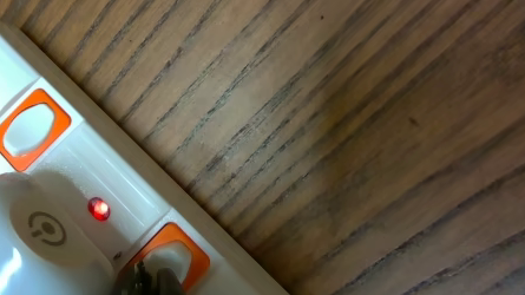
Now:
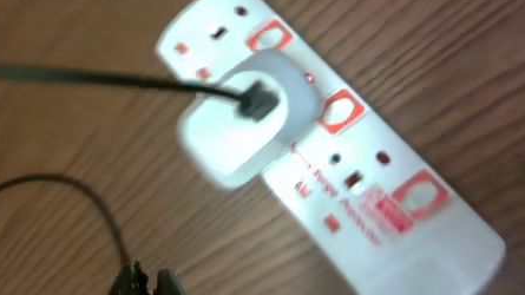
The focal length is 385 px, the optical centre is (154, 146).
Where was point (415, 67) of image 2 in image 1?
[297, 158]
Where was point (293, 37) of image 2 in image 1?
[71, 120]
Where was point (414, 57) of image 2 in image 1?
[293, 138]
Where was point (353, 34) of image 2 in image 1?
[187, 99]
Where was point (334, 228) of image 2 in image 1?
out of view
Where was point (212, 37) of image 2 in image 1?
out of view
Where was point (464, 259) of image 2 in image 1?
out of view
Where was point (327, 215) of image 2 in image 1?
out of view
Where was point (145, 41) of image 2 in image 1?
out of view
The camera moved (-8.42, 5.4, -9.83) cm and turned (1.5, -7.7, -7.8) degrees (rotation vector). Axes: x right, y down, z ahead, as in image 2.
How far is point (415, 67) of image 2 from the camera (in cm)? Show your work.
Same point in image 1: (297, 158)
Lens distortion: small
Corrected for the turn = (297, 158) rotated by (-1.5, 7.7, 7.8) degrees = (356, 193)
Shift in y = 193 - 67 = 126 px
Pixels from centre = 193 - 146 = 47 px
Depth = (focal length × move down - pixels from centre × move ahead) / shift = (385 × 5.4 - 47 × (-9.83)) / 126 = (2079 - (-462.01)) / 126 = 2541.01 / 126 = 20.2 cm
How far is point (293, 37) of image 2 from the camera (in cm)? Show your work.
Same point in image 1: (71, 120)
Lens distortion: small
Corrected for the turn = (71, 120) rotated by (-1.5, 7.7, 7.8) degrees = (127, 123)
Shift in x = 127 - 293 = -166 px
Pixels from centre = 127 - 154 = -27 px
Depth = (focal length × move right - pixels from centre × move ahead) / shift = (385 × (-8.42) - (-27) × (-9.83)) / (-166) = (-3241.7 - 265.41) / (-166) = -3507.11 / (-166) = 21.1 cm
